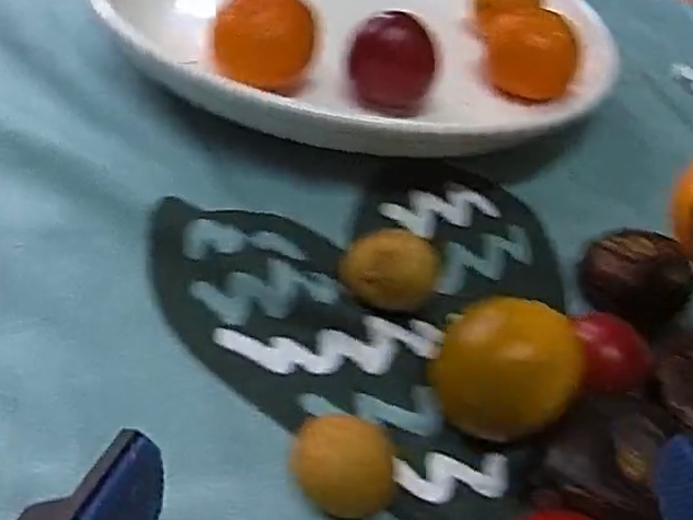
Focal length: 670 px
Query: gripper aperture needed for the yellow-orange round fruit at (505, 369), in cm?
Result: Roughly 3.9 cm
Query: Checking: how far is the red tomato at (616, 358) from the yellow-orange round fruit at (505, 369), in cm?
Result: Roughly 4.3 cm
